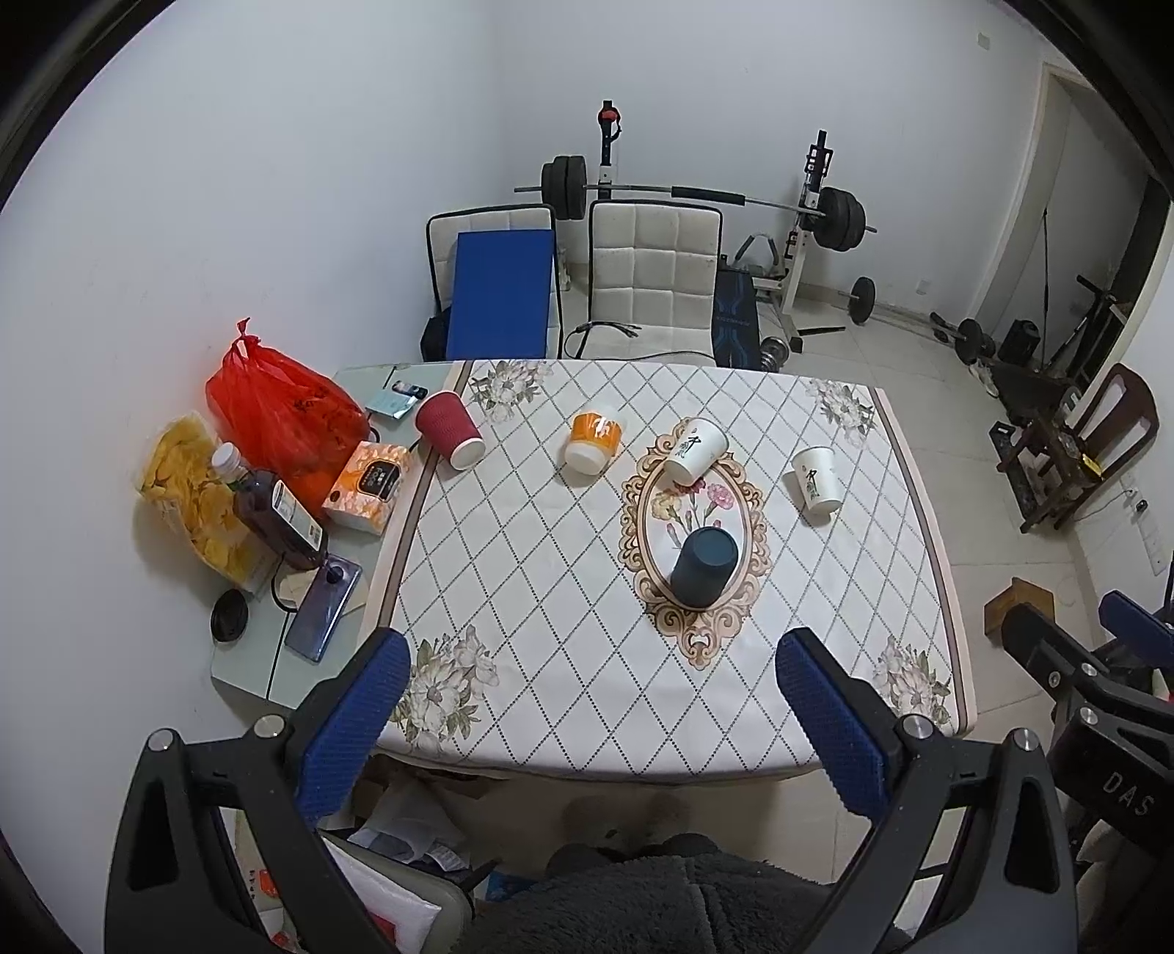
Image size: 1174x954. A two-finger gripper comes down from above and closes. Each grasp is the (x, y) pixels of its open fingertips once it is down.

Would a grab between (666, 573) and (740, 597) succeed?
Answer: No

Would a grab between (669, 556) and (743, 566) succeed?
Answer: Yes

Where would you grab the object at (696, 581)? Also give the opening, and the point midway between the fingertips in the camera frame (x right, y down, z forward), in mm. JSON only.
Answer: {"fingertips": [[674, 547], [740, 576]], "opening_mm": 84, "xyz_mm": [132, 72, 498]}

